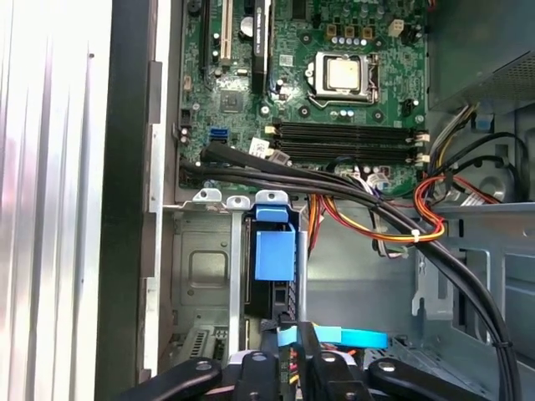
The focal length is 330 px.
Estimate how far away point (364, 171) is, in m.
0.316
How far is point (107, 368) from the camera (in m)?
0.151
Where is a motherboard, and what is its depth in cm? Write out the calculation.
Pixel: (307, 83)
Endpoints: (181, 94), (424, 97)
Apparent span = √((424 − 181)² + (97 − 94)²) = 243 px
Actual span ≈ 24.4 cm
Depth = focal length × actual span ÷ apparent span = 330 × 24.4 ÷ 243 = 33.1 cm
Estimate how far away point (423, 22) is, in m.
0.340
